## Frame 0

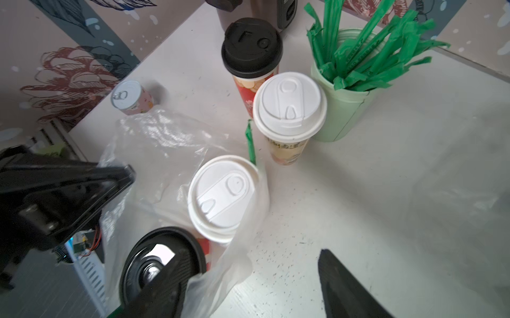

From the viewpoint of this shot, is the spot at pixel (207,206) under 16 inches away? Yes
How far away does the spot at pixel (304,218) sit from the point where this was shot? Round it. 13 inches
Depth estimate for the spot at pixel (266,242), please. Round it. 13 inches
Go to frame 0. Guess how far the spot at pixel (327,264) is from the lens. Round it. 3 inches
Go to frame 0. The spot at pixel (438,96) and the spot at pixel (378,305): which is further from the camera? The spot at pixel (438,96)
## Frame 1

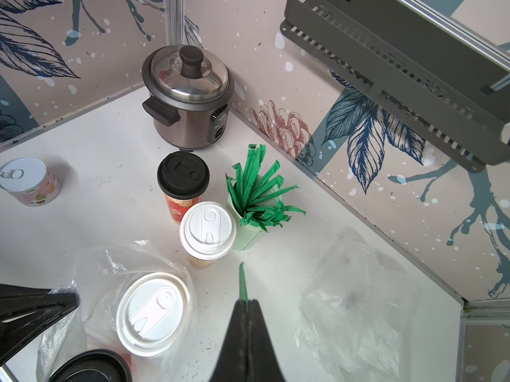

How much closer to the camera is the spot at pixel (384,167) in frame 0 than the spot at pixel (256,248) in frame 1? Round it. 7 inches
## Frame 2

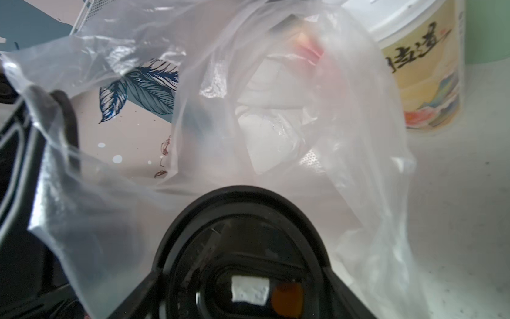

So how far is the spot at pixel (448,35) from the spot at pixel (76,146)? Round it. 9 inches
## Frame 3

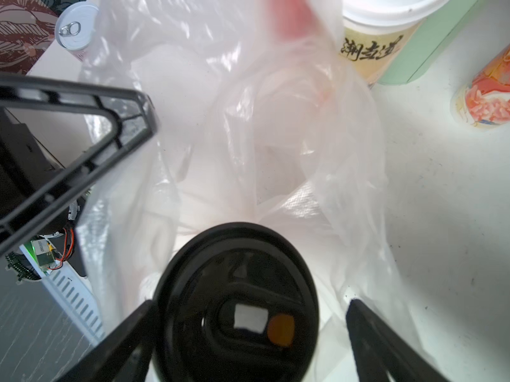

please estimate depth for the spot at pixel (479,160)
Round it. 11 inches
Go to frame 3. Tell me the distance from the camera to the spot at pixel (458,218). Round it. 10 inches
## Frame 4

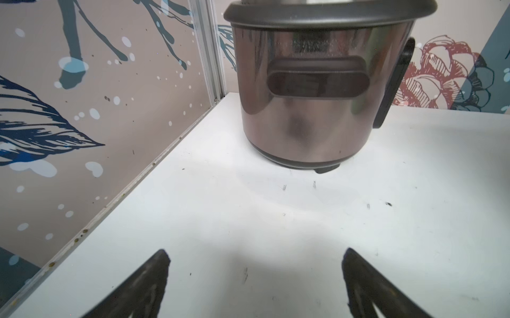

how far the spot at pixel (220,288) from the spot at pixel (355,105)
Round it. 8 inches
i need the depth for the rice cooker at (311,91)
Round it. 5 inches
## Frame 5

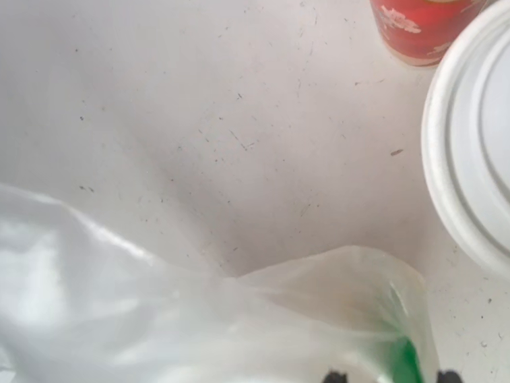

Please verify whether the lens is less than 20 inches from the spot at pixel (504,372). Yes
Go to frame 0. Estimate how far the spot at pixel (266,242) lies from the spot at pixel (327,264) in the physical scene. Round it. 11 inches
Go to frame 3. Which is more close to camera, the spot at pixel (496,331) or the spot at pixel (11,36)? The spot at pixel (496,331)
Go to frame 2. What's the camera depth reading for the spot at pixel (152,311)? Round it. 3 inches
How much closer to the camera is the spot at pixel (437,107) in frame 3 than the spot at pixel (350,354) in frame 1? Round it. 8 inches
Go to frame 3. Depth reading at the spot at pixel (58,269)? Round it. 12 inches
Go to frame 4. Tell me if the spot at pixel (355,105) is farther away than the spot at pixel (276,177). No
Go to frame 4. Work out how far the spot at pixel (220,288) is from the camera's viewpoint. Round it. 6 inches
